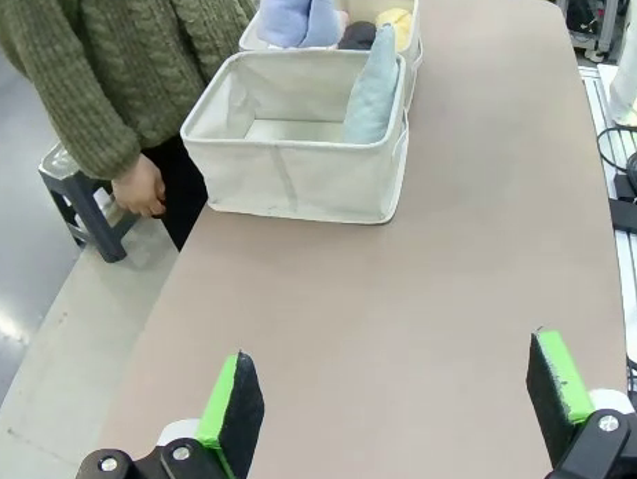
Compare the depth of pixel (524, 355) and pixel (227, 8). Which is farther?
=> pixel (227, 8)
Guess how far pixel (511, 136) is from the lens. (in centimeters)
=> 74.7
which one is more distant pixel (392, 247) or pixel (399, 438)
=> pixel (392, 247)
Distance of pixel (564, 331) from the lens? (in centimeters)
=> 53.8
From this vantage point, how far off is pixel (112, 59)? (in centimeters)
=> 68.0
